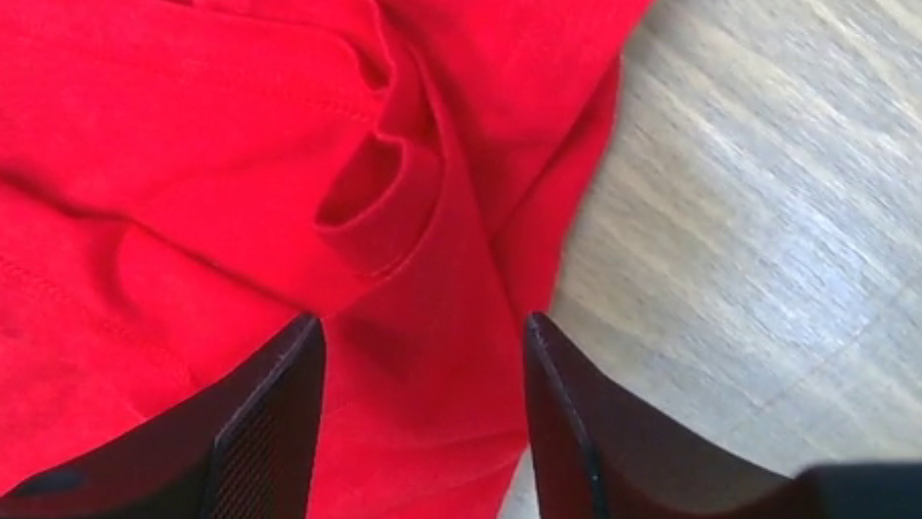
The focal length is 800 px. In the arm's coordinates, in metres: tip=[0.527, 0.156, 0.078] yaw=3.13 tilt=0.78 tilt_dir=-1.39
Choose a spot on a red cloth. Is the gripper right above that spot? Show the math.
Red cloth: at (205, 37)
Going straight down, the gripper lands at: (446, 301)
Gap right in the image ≈ -0.064 m
Gap up in the image ≈ 0.061 m
Image right, in the arm's axes = (cos(yaw), sin(yaw)) = (cos(3.13), sin(3.13)) = (-1.000, 0.012)
Image up, in the arm's axes = (-sin(yaw), cos(yaw)) = (-0.012, -1.000)
Move = gap right × image right + gap up × image up = -0.064 × (-1.000, 0.012) + 0.061 × (-0.012, -1.000) = (0.063, -0.062) m
Goal = tip + move = (0.527, 0.156) + (0.063, -0.062) = (0.590, 0.094) m
Distance to move = √(0.063² + (-0.062)²) = 0.088 m
Lined up (within 0.02 m)? 0.088 ≥ 0.02, so no
